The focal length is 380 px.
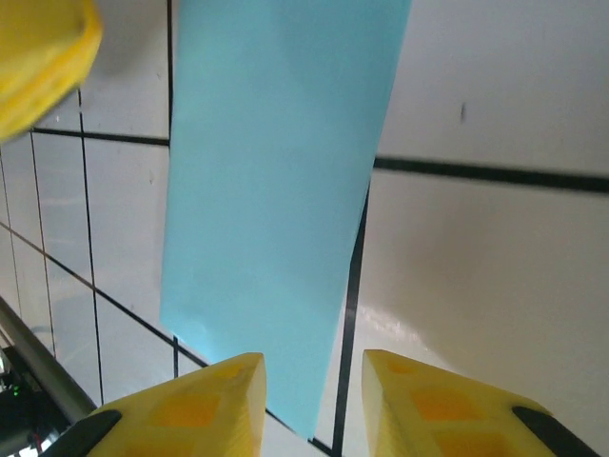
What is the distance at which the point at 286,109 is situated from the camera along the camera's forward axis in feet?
0.396

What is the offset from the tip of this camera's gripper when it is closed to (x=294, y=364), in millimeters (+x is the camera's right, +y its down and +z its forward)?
(-6, 13, 42)

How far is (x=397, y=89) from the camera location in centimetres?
9.6

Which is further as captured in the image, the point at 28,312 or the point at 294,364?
the point at 28,312

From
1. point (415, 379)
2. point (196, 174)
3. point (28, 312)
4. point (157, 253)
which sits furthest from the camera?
point (28, 312)

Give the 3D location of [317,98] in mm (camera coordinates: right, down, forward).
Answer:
(4, -40, 112)

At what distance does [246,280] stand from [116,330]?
0.139 metres

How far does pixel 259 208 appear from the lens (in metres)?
0.136

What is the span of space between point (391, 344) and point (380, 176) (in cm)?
4.8

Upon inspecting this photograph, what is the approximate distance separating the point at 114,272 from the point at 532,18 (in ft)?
0.755

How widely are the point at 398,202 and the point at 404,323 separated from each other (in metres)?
0.034

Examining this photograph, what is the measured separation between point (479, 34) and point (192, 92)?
0.109 meters

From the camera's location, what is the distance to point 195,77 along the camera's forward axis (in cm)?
14.9

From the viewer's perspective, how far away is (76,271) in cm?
26.8

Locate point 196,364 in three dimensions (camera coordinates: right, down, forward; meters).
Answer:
(-0.052, 0.063, 0.180)

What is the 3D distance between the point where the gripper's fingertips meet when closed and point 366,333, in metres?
0.027

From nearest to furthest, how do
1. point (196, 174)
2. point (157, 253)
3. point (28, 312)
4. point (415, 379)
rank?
point (415, 379)
point (196, 174)
point (157, 253)
point (28, 312)

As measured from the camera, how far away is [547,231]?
3.13 inches

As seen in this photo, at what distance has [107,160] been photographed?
210 mm

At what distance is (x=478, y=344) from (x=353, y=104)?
0.233ft

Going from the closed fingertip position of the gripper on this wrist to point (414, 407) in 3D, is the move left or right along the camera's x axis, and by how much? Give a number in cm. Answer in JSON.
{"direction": "right", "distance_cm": 1.7}

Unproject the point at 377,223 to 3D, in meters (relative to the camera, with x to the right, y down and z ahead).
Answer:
(0.021, -0.003, 0.106)

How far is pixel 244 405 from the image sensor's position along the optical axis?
0.229 ft

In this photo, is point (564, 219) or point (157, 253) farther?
point (157, 253)

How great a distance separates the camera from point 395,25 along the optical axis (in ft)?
0.308

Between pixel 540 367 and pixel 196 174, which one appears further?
pixel 196 174

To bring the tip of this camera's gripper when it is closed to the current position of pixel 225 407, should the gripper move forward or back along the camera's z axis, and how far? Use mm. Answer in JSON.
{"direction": "back", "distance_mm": 28}
